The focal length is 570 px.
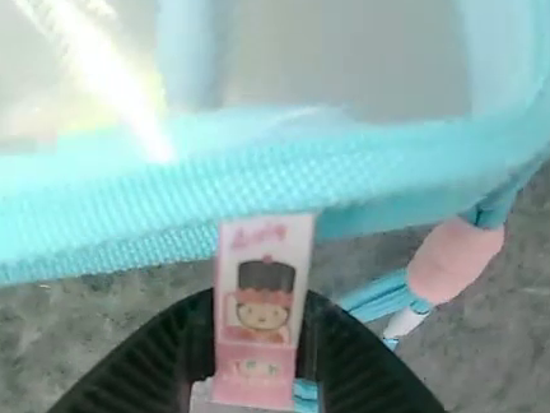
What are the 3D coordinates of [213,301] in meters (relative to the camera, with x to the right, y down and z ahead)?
(-0.013, 0.021, 0.125)

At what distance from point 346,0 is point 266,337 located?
10.4cm

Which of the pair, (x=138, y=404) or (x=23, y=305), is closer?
(x=138, y=404)

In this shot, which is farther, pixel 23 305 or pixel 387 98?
pixel 23 305

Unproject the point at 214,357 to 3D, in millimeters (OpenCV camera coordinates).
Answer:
(-13, 32, 121)

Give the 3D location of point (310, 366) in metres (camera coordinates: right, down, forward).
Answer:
(0.007, 0.034, 0.120)

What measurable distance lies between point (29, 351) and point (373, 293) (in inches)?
5.20

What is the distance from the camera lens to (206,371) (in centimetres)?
11.9

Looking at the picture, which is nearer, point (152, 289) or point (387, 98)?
point (387, 98)

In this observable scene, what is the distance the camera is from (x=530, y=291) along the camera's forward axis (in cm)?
21.0

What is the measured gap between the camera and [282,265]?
113 mm

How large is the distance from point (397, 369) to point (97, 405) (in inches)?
2.07

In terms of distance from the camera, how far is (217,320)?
0.389ft

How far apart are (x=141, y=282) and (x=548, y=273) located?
0.490ft

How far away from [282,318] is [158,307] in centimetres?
10.8

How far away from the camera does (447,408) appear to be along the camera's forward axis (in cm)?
22.6

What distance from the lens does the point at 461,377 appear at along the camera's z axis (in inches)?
8.72

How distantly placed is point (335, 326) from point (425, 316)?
0.343ft

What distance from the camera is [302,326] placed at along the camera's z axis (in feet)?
0.409

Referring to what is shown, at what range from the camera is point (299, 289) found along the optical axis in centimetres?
11.5

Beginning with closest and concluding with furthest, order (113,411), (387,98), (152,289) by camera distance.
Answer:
(113,411), (387,98), (152,289)

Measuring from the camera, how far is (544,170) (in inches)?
7.78

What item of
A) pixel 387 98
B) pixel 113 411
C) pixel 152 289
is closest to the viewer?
pixel 113 411
